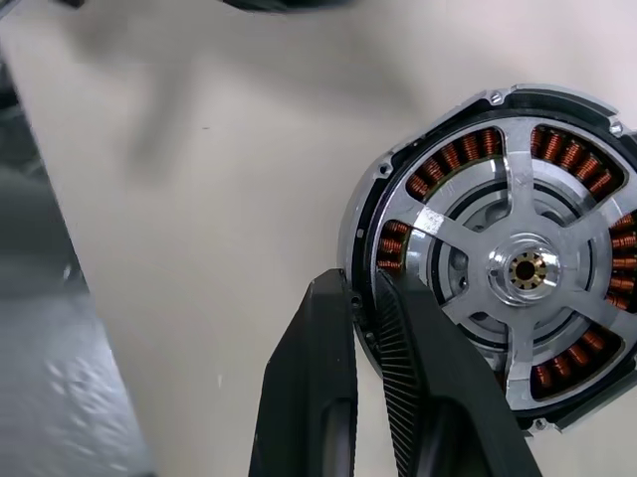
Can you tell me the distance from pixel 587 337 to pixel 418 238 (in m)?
0.047

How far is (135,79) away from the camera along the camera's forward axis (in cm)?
14.3

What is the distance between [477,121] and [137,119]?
0.115 meters

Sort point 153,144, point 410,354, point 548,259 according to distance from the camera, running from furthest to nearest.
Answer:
point 153,144 → point 548,259 → point 410,354

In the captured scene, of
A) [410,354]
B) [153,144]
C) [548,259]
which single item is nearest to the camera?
[410,354]

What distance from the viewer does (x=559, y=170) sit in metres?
0.096

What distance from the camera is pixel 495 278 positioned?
0.301ft

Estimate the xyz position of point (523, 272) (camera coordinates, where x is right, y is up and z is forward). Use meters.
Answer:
(0.048, -0.008, 0.091)

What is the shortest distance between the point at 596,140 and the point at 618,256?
0.030 metres

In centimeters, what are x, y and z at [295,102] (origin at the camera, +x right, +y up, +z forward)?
(-0.7, 4.9, 14.2)

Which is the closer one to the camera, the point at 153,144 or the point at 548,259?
the point at 548,259

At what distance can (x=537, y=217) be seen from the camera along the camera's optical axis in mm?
92

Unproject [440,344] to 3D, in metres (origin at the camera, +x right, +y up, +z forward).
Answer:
(0.021, -0.017, 0.065)

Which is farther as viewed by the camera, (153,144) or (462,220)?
(153,144)

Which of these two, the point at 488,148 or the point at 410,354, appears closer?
the point at 410,354

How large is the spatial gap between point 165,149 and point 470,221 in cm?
10.6

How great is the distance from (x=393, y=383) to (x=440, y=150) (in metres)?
0.056

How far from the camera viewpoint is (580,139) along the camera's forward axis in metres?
0.094

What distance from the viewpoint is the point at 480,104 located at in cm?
9.4

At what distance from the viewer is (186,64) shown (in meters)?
0.143

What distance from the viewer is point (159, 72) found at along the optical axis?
14.3cm

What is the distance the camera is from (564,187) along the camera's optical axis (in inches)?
3.77

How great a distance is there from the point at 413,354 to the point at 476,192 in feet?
0.164
